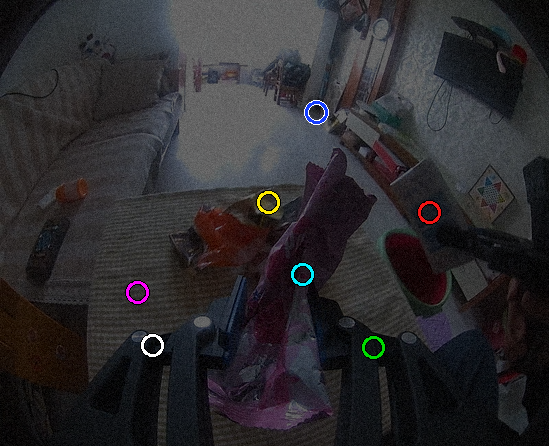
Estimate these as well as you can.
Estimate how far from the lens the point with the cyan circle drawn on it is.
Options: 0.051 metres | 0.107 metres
0.107 metres
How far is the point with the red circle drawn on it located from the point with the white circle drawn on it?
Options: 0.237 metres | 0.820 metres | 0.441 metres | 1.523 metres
0.237 metres
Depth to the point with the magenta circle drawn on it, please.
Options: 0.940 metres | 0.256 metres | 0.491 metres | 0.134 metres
0.256 metres
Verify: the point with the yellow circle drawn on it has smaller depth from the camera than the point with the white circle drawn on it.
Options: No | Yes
No
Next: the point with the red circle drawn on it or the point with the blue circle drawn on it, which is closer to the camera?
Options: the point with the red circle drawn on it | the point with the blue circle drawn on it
the point with the red circle drawn on it
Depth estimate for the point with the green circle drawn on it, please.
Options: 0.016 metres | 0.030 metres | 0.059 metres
0.059 metres
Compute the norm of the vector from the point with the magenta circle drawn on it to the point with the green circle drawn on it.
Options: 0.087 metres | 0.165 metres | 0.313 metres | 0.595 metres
0.313 metres
